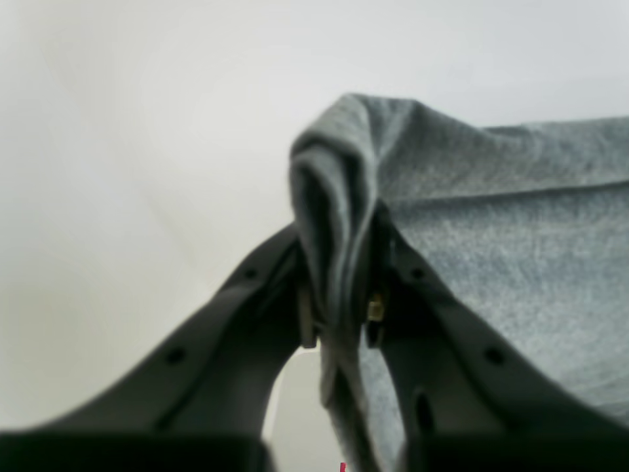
- How much distance separates the camera from the surface at (231, 162)?
Options: 64.2 centimeters | 101.4 centimeters
- 64.2 centimeters
- How far does the surface at (301, 82) sit from the surface at (231, 162)?
Options: 18.8 centimeters | 27.4 centimeters
- 18.8 centimeters
- depth of the surface at (85, 103)
Options: 60.8 centimeters | 30.7 centimeters
- 60.8 centimeters
- What distance separates the surface at (122, 346) from the surface at (85, 103)?
Options: 41.0 centimeters | 22.2 centimeters | 75.7 centimeters
- 41.0 centimeters
- Estimate, in the real 3D scene, the distance from the surface at (394, 63) to the surface at (23, 265).
Options: 468.4 centimeters | 117.9 centimeters | 235.0 centimeters | 59.1 centimeters
- 59.1 centimeters
- Does the surface at (122, 346) or the surface at (301, 82) sit farther from the camera?
Options: the surface at (122, 346) | the surface at (301, 82)
- the surface at (122, 346)
- Depth of the surface at (23, 265) from the viewer?
Options: 51.5 centimeters | 107.2 centimeters | 223.2 centimeters | 24.7 centimeters
- 51.5 centimeters
